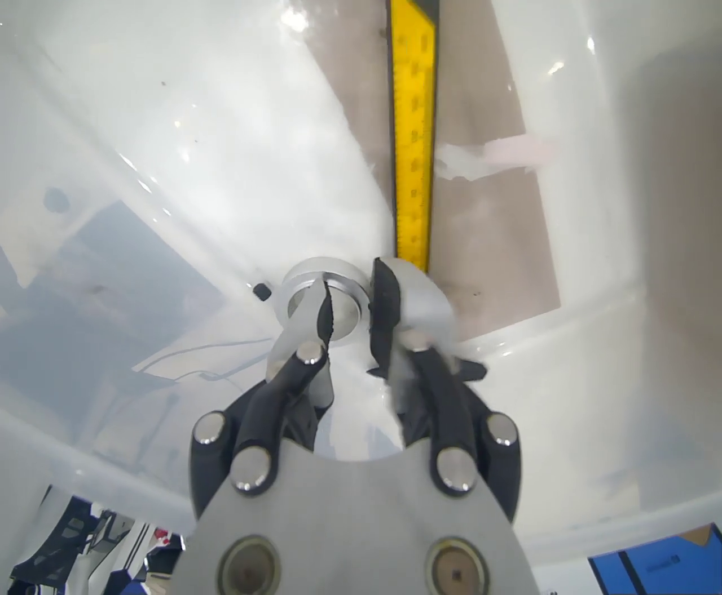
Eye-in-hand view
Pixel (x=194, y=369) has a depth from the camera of 177 mm.
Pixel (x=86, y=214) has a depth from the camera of 115 mm.
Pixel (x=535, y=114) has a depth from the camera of 91 mm.
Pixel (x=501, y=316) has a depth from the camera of 145 mm.
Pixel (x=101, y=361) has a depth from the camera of 176 mm.
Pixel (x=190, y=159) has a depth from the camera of 102 mm.
